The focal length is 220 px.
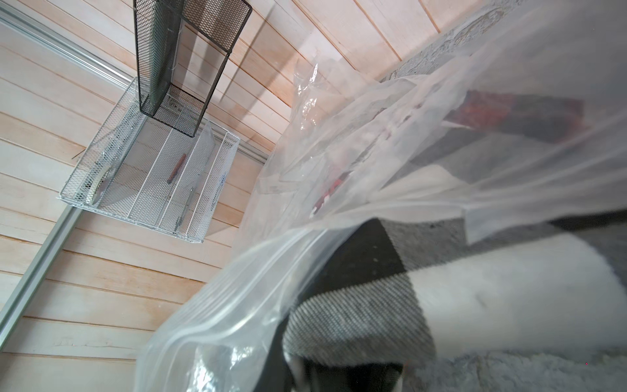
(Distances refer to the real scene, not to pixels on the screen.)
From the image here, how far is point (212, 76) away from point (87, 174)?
36.9 cm

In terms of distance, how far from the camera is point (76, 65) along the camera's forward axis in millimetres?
596

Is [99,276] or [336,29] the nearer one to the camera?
[336,29]

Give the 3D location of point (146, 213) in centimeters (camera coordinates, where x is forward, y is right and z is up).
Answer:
(58.6, -41.6, -5.0)

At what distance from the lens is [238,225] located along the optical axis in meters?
0.775

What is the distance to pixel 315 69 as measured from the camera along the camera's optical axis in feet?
1.567

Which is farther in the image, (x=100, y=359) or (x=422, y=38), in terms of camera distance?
(x=100, y=359)

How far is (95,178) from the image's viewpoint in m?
0.528

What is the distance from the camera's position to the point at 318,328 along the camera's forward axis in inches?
2.44

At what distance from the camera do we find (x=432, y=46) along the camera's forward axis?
0.341 meters

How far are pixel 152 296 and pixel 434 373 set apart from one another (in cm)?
69.8

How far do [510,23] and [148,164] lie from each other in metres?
0.758

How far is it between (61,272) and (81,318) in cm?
11.7

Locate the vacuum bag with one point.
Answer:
(237,306)

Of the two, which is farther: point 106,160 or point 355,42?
point 106,160

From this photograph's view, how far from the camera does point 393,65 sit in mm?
439

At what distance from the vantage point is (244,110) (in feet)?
2.170

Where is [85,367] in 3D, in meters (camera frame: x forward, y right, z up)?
(0.530, -0.524, -0.392)
